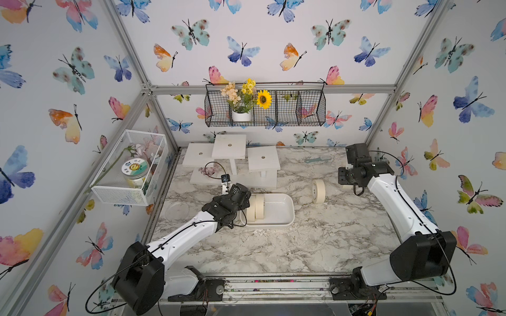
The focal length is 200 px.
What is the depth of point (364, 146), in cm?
63.8
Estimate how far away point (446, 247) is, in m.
0.412
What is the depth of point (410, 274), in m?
0.432
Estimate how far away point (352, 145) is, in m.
0.654
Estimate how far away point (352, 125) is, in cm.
114.9
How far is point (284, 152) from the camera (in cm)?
122.7
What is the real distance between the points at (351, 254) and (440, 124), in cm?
62.6
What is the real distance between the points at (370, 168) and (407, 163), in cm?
49.7
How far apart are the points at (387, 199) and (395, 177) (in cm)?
7.4
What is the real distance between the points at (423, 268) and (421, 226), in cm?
8.9
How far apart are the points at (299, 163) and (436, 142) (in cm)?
60.4
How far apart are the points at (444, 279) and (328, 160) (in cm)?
69.2
